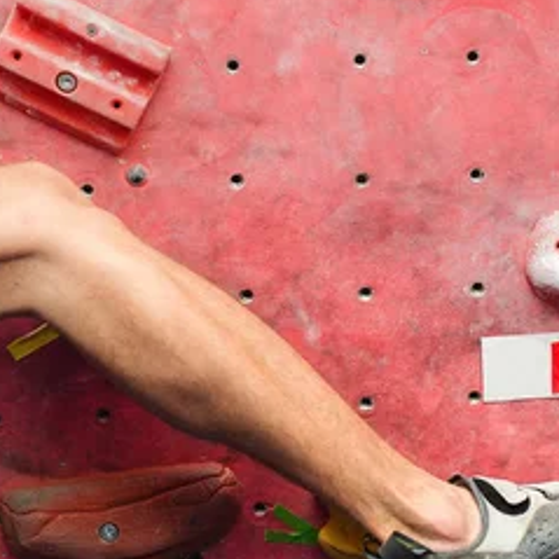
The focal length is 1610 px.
[request] Next, the distance between the spot at (277, 443) and the climbing shoe near (499, 548). A rough figure will do.
[reply] About 28 cm
[request] how far is it the brown climbing hold near (120, 518) to the red rectangular hold near (76, 66)
A rough figure will do.
[reply] About 50 cm
[request] What's the range from the camera to the red rectangular hold near (76, 66)? A rough figure will do.
[reply] About 170 cm
[request] Give me the depth of the brown climbing hold near (120, 518). A rough figure will do.
[reply] About 180 cm
[request] I'd like the distance from the camera to the climbing shoe near (499, 548). A rough figure will do.
[reply] About 171 cm
[request] Find the depth of the spot at (354, 307). A rough figure will do.
[reply] About 178 cm
